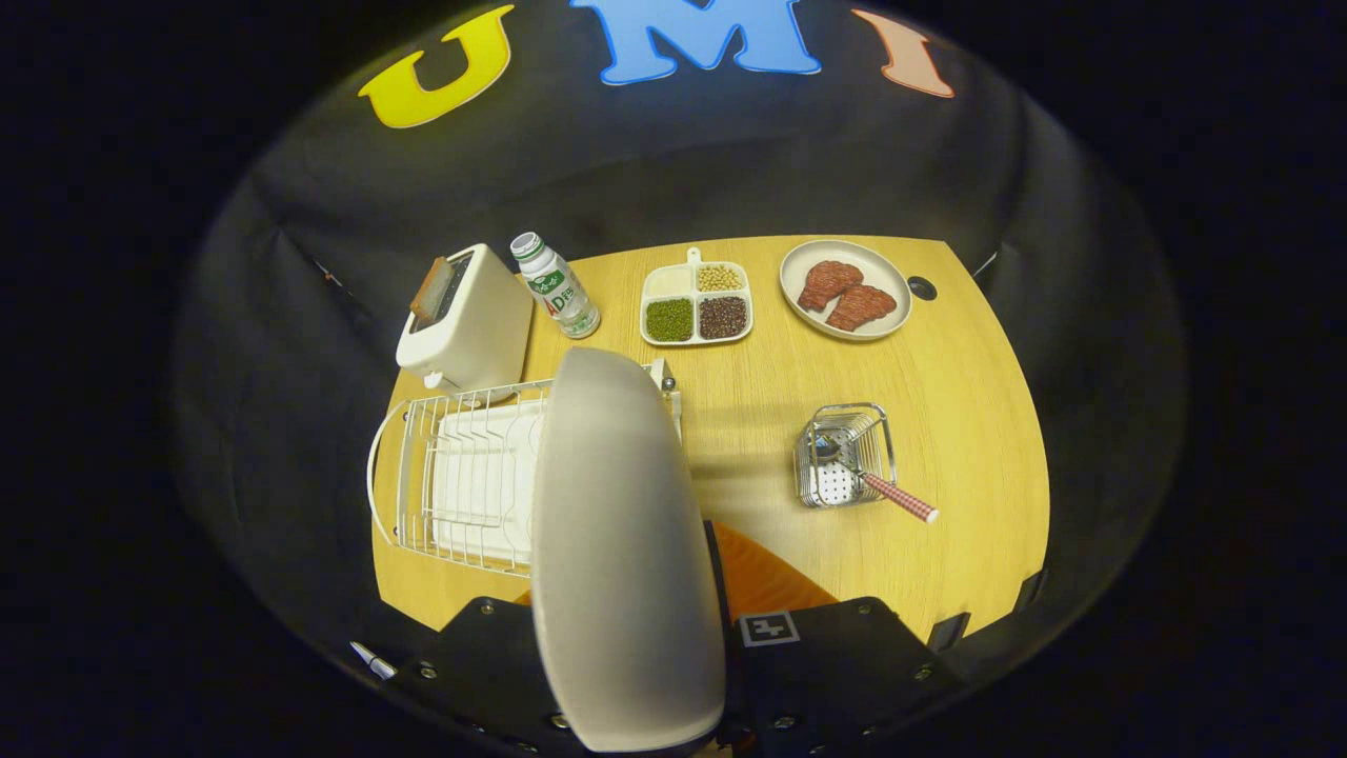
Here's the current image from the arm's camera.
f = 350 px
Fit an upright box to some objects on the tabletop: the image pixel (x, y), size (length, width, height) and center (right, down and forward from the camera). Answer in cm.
1. metal wire basket: [861, 431], [12.6, 12.6, 7.3], [18.9, 8.4, 32.1] cm

